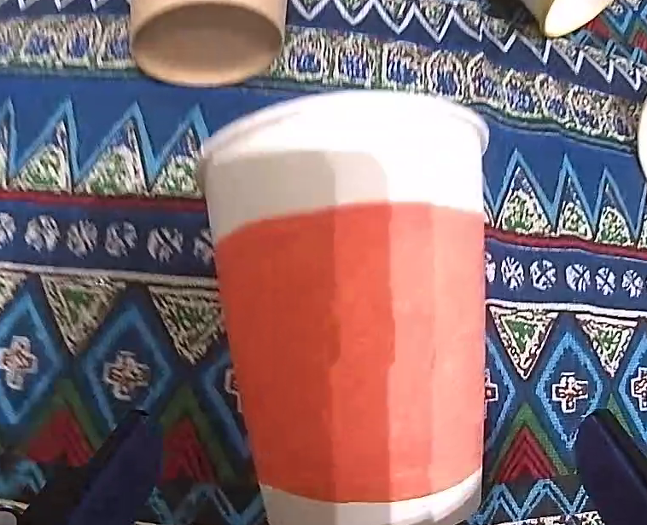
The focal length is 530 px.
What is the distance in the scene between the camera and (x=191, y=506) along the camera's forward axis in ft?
0.451

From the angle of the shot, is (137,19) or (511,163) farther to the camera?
(511,163)

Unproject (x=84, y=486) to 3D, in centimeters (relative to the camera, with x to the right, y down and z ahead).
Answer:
(-4.2, 3.8, 7.8)

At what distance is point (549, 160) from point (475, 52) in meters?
0.056

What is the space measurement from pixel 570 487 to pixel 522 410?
0.109 feet

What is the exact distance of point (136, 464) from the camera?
9.5cm

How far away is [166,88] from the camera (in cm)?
18.0

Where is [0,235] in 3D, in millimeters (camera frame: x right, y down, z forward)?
(-109, -9, 154)

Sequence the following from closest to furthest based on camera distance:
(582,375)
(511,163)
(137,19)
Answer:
1. (137,19)
2. (582,375)
3. (511,163)

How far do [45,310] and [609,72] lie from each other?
0.849 feet

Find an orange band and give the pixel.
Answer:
(356, 311)

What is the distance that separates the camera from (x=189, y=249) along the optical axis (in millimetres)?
162

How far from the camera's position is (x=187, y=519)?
0.136 m

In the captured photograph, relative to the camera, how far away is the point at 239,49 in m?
0.169

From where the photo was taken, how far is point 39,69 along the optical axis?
175 mm

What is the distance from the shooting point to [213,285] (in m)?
0.159

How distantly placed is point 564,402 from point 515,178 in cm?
8.6

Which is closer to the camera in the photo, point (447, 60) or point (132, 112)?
point (132, 112)
